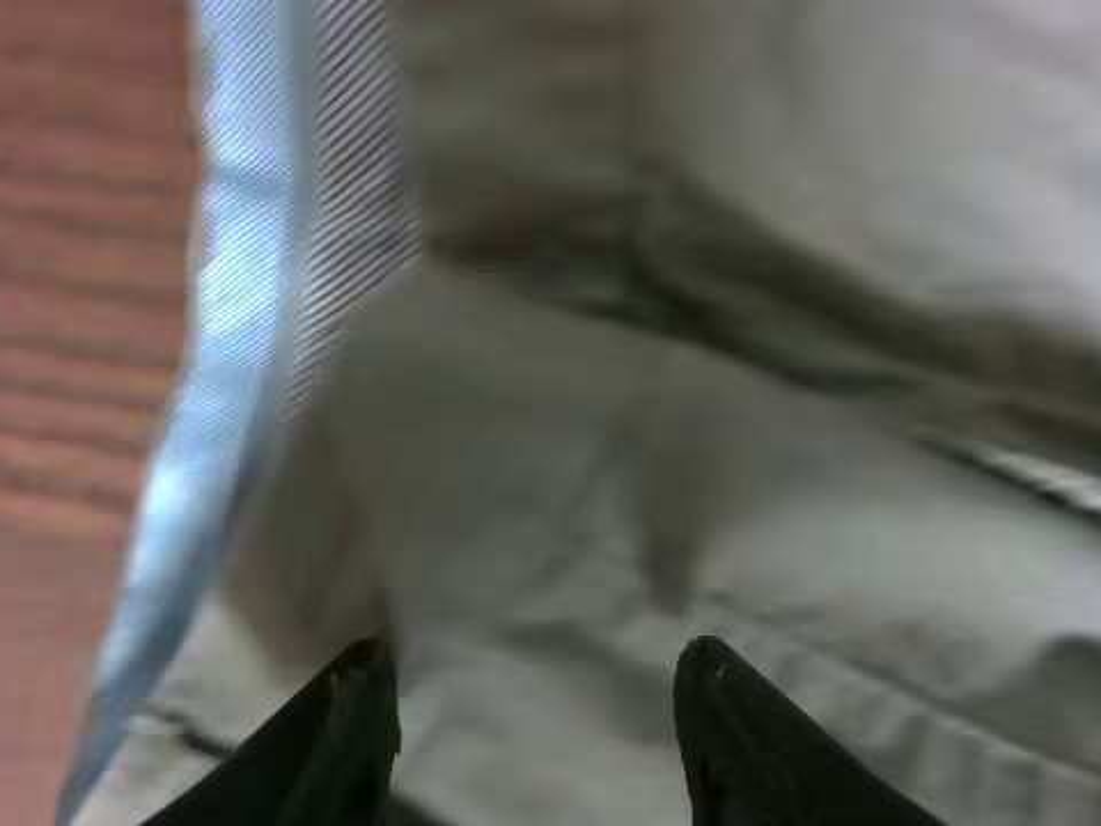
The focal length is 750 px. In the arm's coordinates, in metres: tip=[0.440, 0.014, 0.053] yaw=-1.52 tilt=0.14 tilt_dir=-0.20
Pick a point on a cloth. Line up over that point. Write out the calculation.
Cloth: pixel (790, 388)
Spot straight below the gripper: (522, 515)
Error right in the image ~ 0.051 m
Error up in the image ~ 0.022 m
Image right, in the arm's axes = (cos(yaw), sin(yaw)) = (cos(-1.52), sin(-1.52)) = (0.051, -0.999)
Image up, in the arm's axes = (-sin(yaw), cos(yaw)) = (0.999, 0.051)
Move = error right * image right + error up * image up = 0.051 * (0.051, -0.999) + 0.022 * (0.999, 0.051) = (0.025, -0.050) m
Target = tip + move = (0.440, 0.014) + (0.025, -0.050) = (0.465, -0.036) m
Distance to move = sqrt(0.025**2 + (-0.050)**2) = 0.056 m
Lined up before moving (within 0.02 m)? 0.056 >= 0.02, so no
